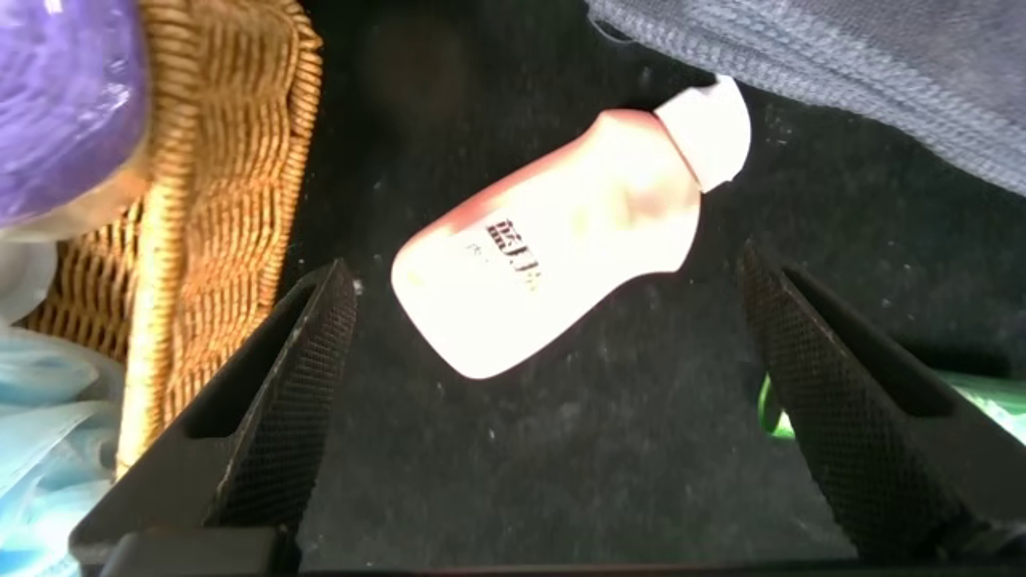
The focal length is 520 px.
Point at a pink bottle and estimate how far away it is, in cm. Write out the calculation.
Position in the image: (552, 241)
Edge pixels: (420, 333), (749, 120)
Span in the image = sqrt((749 - 420)^2 + (333 - 120)^2) = 392 px
Real span: about 11.3 cm
Distance = focal length * real span / span in the image = 520 * 11.3 / 392 = 15.0 cm
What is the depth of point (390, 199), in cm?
18.1
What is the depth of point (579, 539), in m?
0.217
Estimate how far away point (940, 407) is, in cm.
7.5
